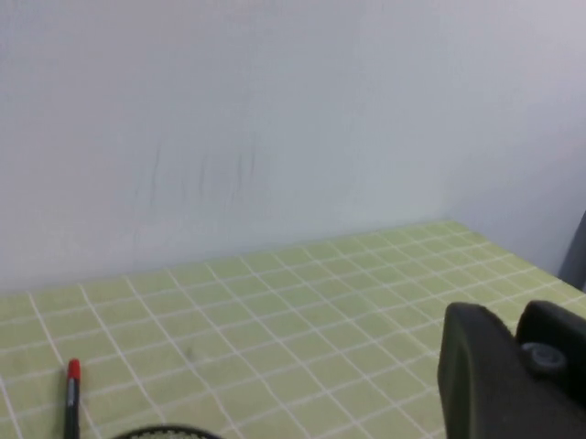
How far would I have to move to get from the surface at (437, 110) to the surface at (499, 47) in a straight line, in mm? approximately 127 millimeters
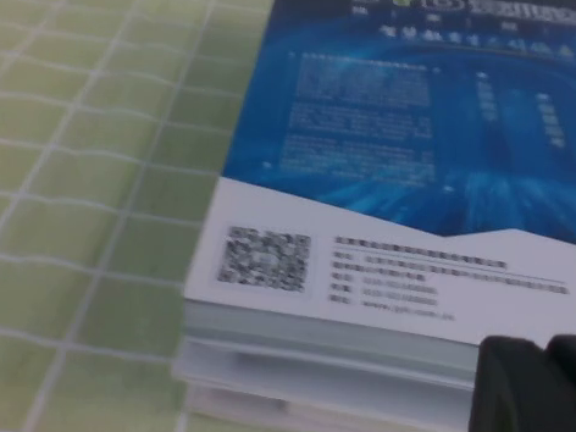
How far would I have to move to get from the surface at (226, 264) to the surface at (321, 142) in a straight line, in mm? approximately 80 millimeters
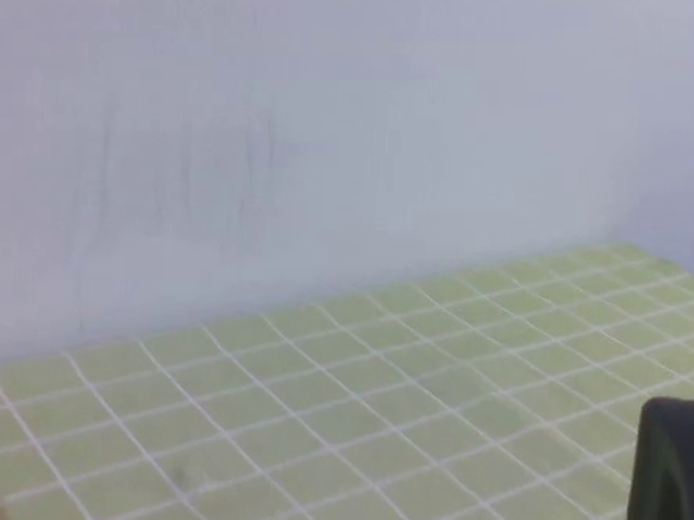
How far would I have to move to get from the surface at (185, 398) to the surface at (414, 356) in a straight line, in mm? approximately 167 millimeters
